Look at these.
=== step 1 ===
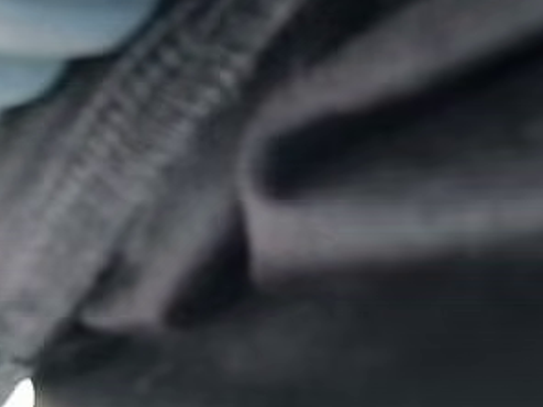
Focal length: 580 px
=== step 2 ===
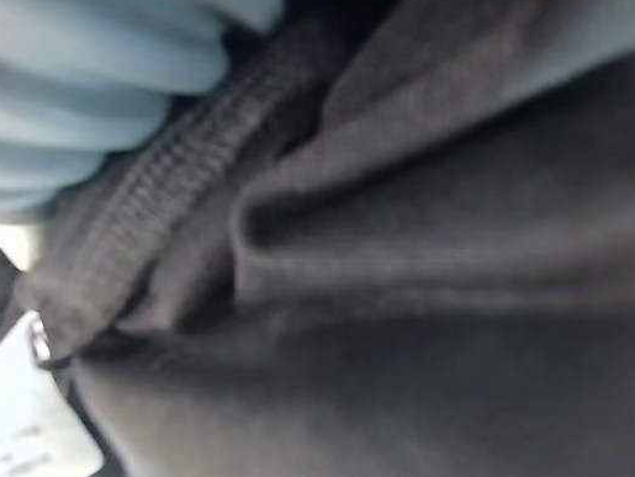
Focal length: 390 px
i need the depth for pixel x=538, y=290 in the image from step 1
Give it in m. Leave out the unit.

0.049

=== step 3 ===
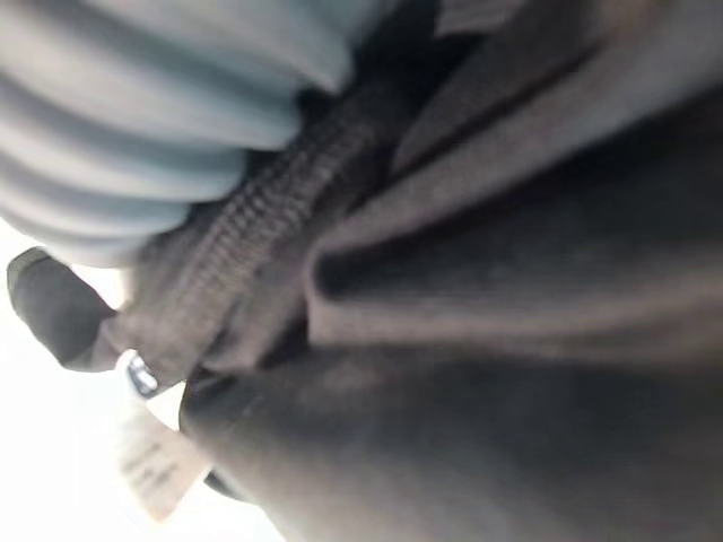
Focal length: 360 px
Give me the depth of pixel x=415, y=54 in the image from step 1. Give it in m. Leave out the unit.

0.055

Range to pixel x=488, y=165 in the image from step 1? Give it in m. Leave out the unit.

0.051

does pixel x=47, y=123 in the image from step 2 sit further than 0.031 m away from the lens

yes

